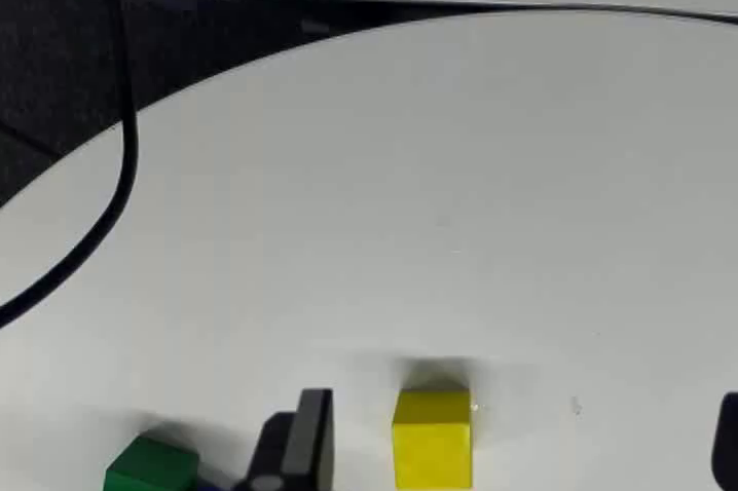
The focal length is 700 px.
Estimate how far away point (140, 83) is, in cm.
115.0
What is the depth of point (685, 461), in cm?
48.1
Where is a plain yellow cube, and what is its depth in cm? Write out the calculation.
Position in the image: (433, 457)
Edges: (431, 390), (431, 489)
Size in pixels = 489 - 390 = 99 px
Physical size ≈ 6.5 cm
Distance = focal length × physical size / size in pixels = 700 × 6.5 / 99 = 46.0 cm
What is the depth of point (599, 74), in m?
0.409
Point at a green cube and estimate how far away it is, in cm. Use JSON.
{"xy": [152, 470], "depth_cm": 49.4}
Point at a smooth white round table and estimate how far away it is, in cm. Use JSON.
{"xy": [589, 217], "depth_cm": 43.6}
